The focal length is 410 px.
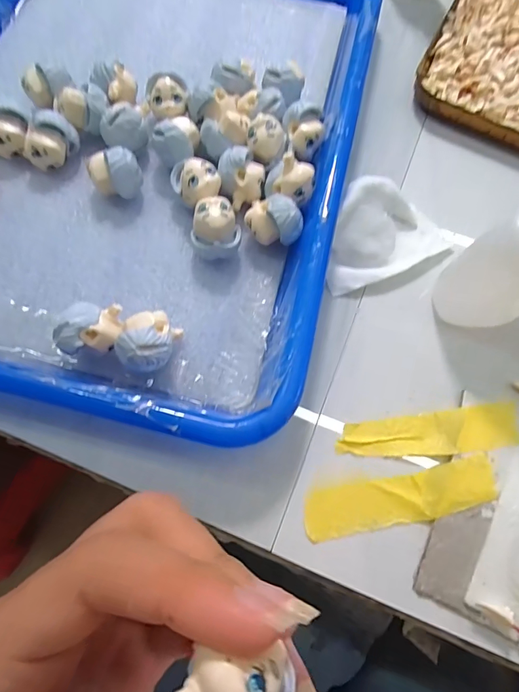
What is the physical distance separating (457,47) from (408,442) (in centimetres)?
25.4

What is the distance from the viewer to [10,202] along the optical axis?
215mm

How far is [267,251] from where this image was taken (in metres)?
0.21

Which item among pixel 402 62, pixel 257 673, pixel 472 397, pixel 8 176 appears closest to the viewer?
pixel 257 673

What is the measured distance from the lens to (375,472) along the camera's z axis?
0.18m

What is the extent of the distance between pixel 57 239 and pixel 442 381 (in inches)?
7.97

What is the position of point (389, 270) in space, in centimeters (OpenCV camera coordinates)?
(6.8, -3.9, 21.7)

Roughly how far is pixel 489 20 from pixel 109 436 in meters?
0.35

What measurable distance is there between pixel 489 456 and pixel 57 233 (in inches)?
9.18

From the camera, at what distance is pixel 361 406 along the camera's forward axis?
0.642 ft

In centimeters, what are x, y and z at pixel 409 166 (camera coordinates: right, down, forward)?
(9.0, -10.8, 24.9)

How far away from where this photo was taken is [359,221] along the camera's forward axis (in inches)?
8.51

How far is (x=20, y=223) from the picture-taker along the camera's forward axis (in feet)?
0.69

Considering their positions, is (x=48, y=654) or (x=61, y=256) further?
(x=61, y=256)

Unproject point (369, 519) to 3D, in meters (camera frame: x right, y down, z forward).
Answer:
(0.048, 0.075, 0.178)

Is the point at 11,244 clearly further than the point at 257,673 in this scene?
Yes

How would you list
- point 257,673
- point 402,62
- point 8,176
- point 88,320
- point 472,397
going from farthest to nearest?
point 402,62 > point 8,176 > point 472,397 > point 88,320 > point 257,673

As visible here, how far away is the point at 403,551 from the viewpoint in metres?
0.17

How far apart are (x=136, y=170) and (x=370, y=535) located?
0.671ft

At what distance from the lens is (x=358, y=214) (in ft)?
0.71

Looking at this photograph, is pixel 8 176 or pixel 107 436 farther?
pixel 8 176

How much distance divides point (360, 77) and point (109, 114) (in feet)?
0.45

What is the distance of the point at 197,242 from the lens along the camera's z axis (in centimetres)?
20.2
